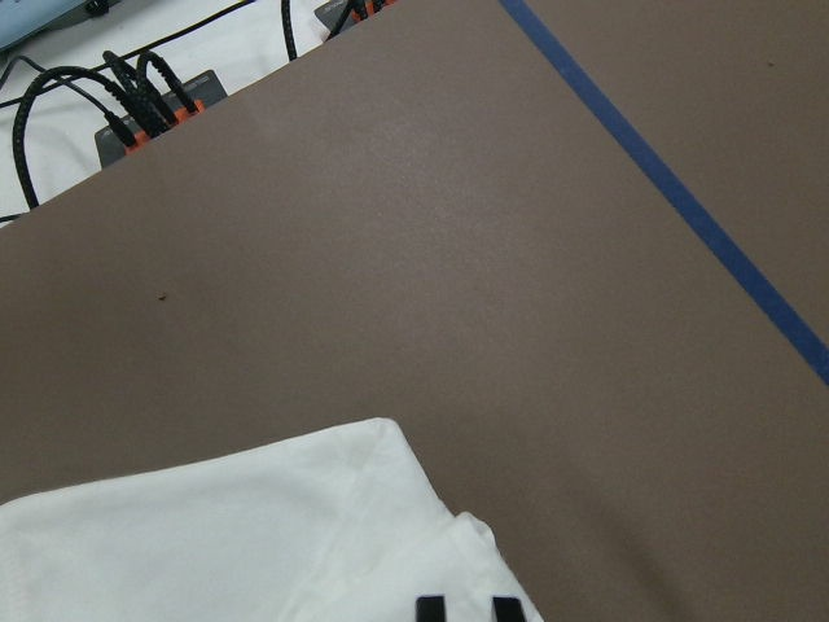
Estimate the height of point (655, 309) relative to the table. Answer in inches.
About 0.0 inches.
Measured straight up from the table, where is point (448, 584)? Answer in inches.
About 0.6 inches.
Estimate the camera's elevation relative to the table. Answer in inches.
About 9.4 inches.
